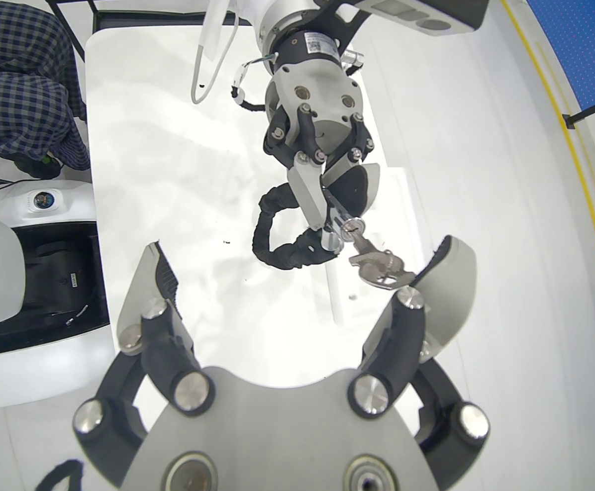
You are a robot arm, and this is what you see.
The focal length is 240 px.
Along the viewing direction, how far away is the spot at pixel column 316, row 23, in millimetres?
Looks like 162mm.
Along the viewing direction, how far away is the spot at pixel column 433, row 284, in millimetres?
Looks like 86mm.
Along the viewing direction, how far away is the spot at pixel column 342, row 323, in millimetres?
Looks like 461mm.
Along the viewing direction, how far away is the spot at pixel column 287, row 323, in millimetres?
Looks like 462mm.
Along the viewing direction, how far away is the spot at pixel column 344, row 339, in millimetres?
Looks like 489mm.
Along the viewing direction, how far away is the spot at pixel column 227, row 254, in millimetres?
Looks like 442mm.
